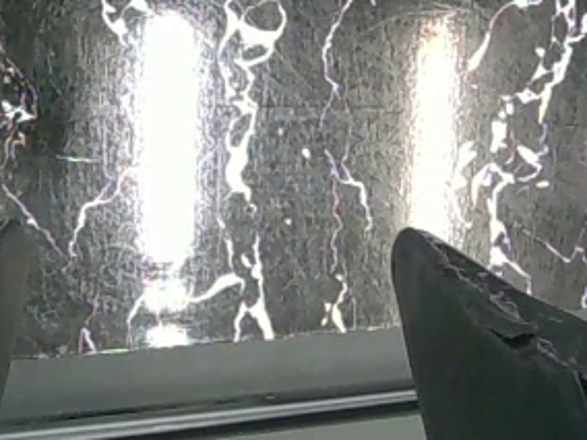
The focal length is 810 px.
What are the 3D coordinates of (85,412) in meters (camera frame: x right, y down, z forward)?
(-0.088, 0.081, 0.342)

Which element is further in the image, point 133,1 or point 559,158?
point 559,158

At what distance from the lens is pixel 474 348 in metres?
0.111

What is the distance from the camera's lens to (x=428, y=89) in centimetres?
35.7

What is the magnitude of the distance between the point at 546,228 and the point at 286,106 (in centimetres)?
14.6

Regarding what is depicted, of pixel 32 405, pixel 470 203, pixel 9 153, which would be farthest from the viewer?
pixel 470 203

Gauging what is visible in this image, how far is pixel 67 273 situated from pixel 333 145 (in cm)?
12.3

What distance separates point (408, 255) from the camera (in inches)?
5.79

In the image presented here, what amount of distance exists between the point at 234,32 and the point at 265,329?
129 mm

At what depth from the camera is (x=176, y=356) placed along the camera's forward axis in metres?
0.346

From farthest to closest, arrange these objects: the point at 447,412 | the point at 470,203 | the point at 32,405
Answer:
1. the point at 470,203
2. the point at 32,405
3. the point at 447,412

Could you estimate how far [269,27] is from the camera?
324mm

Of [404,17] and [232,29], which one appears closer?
[232,29]

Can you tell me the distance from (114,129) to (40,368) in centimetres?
10.3

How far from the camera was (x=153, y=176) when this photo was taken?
1.056ft

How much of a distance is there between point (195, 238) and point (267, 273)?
37 millimetres

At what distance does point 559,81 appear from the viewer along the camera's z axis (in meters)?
0.379

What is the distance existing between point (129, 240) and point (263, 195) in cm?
5.9

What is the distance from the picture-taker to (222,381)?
35.7 cm

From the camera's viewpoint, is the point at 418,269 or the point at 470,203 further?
the point at 470,203

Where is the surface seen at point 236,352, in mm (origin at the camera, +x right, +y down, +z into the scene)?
(-25, 56, 355)

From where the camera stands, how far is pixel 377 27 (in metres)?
0.341

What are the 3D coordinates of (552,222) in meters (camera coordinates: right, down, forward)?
(0.122, 0.000, 0.397)
